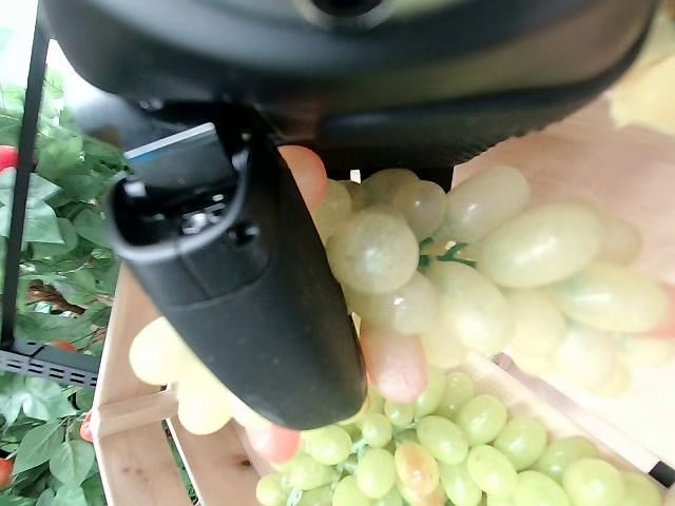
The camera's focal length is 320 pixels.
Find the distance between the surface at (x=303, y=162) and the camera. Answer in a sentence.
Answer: Seen from the camera, the surface at (x=303, y=162) lies at a depth of 7 cm.
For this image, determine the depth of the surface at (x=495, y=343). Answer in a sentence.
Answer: By my estimate, the surface at (x=495, y=343) is 9 cm from the camera.
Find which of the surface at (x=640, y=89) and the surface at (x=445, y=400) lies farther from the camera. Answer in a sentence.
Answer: Of the surface at (x=640, y=89) and the surface at (x=445, y=400), the more remote from the camera is the surface at (x=445, y=400).
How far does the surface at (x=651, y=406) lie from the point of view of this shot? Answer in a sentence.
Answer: The depth at the surface at (x=651, y=406) is 15 cm.
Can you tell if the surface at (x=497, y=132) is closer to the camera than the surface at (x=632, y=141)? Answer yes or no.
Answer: yes
